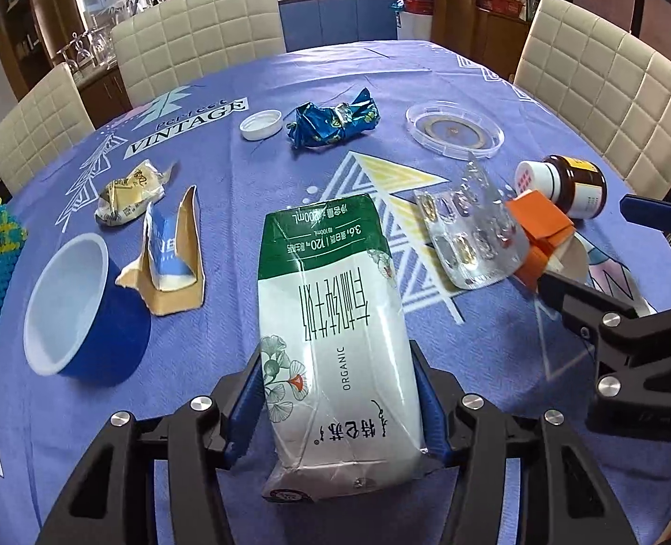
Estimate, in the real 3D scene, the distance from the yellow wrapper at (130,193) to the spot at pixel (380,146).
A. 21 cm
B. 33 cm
A
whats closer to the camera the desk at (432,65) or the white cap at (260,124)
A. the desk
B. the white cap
B
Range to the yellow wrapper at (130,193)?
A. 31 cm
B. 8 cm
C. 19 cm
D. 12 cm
C
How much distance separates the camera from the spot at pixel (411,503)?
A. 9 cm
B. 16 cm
A
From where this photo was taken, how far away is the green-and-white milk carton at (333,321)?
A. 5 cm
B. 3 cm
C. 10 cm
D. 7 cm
C
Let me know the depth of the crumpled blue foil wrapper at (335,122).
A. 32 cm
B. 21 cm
B
